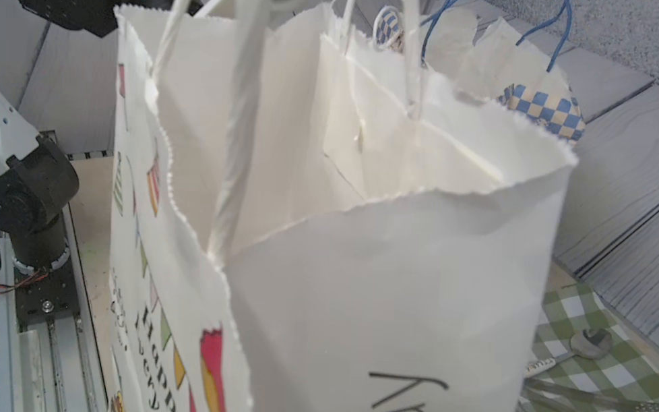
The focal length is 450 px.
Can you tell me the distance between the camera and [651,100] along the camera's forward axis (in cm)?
70.8

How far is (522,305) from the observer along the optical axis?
0.399ft

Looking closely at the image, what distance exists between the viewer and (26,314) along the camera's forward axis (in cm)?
44.3

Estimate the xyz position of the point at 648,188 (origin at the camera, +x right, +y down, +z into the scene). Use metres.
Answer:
(0.409, -0.015, 0.706)

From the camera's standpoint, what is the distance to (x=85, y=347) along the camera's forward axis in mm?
445

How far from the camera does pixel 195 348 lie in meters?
0.100

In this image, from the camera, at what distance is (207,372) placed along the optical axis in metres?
0.094

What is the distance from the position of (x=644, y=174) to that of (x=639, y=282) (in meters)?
0.136

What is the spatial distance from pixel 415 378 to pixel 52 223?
489mm

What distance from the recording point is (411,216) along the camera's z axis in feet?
0.347

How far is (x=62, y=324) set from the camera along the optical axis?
45.5 centimetres

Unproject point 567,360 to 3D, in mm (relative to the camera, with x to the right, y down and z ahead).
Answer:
(272, 174, 590)

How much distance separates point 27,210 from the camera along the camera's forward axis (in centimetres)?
42.9

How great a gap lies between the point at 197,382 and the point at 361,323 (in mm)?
42

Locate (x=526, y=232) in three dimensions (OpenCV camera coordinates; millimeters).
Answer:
(43, 7, 114)

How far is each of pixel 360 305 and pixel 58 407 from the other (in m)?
0.426
